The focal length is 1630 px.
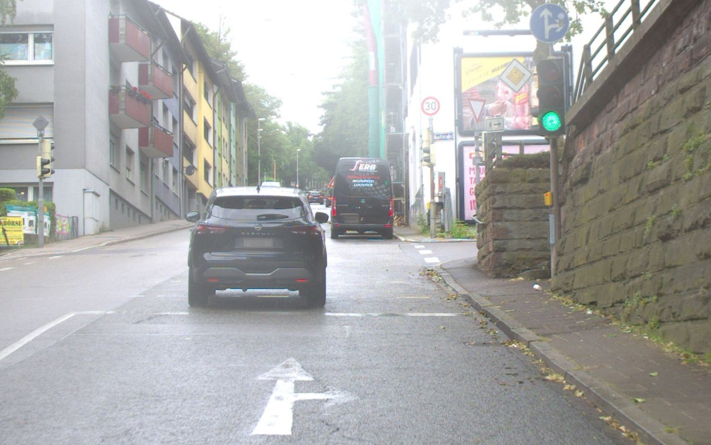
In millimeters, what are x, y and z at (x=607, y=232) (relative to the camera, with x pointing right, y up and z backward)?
(3114, -118, -20207)

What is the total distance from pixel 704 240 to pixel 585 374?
6.83 feet

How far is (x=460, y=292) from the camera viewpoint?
25.0m

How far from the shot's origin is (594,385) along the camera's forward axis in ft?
42.1

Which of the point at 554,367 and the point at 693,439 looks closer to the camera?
the point at 693,439

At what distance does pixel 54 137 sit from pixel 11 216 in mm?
11098

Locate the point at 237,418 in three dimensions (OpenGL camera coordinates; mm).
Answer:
(-802, -1317, -11071)

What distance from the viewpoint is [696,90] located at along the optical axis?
629 inches

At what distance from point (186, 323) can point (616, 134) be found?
6294mm

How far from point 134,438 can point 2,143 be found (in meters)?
48.9

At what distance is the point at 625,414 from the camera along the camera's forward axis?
11.2 metres

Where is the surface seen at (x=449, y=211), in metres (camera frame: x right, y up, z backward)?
(3.04, 0.36, -52.80)

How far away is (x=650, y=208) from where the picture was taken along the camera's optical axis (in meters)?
17.5

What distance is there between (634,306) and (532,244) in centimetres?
1062

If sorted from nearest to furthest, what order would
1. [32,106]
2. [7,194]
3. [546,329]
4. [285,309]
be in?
[546,329] → [285,309] → [7,194] → [32,106]

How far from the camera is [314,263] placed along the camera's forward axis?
67.5 feet

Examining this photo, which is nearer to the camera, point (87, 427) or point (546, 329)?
point (87, 427)

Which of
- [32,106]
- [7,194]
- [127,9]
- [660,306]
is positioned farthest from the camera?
[127,9]

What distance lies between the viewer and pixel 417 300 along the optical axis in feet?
76.1

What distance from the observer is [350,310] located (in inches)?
817

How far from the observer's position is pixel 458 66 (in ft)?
186

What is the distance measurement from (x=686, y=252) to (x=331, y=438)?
6034 millimetres

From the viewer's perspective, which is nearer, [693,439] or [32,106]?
[693,439]
